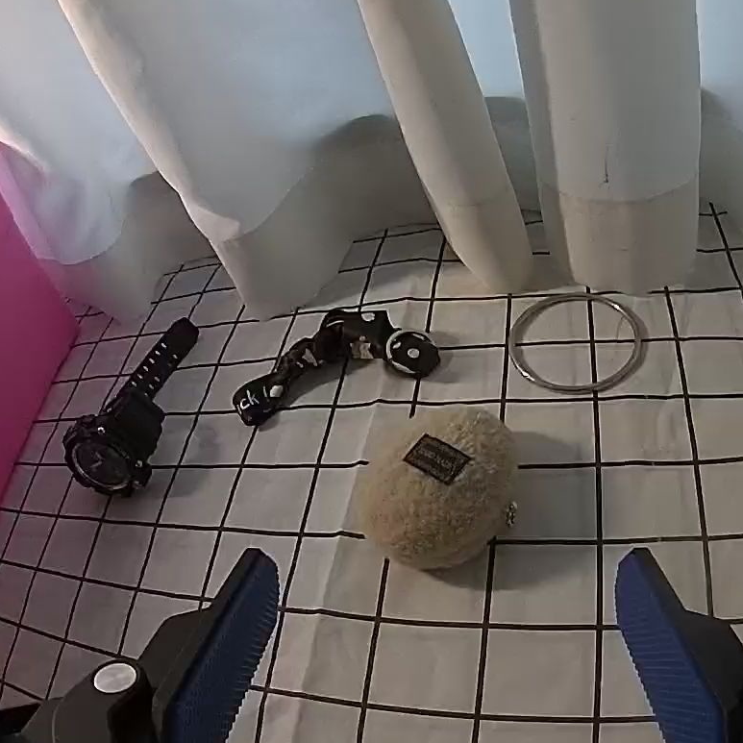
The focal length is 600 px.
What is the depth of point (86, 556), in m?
0.299
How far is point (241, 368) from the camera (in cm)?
36.0
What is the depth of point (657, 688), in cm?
8.8
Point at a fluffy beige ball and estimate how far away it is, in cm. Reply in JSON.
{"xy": [435, 488], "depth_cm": 23.4}
